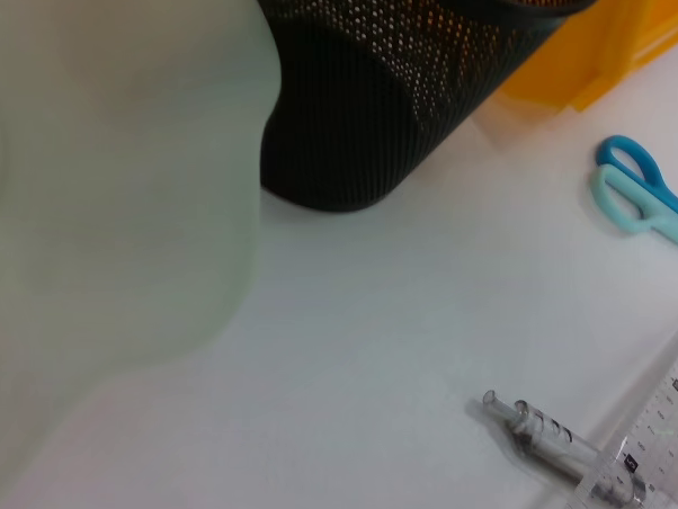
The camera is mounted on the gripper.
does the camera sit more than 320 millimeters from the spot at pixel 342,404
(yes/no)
No

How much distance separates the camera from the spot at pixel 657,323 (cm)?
About 29.3 centimeters

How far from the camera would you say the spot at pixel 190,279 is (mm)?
About 202 millimeters

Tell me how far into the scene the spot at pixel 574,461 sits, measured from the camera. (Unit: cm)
About 23.6 centimeters

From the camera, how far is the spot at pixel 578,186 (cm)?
About 30.8 centimeters

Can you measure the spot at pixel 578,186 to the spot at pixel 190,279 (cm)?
About 18.7 centimeters

